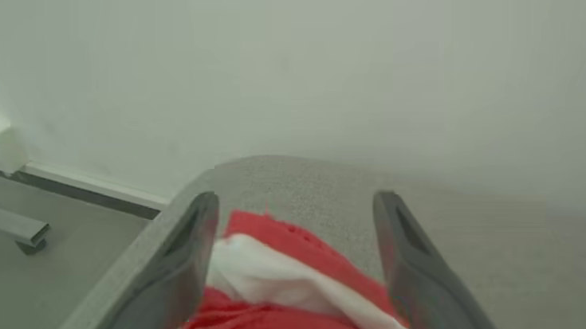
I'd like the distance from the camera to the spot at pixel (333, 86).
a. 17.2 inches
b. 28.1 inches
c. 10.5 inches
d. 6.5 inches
a.
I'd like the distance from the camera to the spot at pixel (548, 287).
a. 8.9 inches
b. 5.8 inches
a.
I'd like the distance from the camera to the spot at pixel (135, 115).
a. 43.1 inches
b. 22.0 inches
b.
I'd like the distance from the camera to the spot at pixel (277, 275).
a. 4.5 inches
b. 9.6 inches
a.
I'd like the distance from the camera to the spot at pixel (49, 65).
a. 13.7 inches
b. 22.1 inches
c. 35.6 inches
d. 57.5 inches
b.
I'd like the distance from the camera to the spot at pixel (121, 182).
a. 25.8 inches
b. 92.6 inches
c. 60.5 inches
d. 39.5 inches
a.
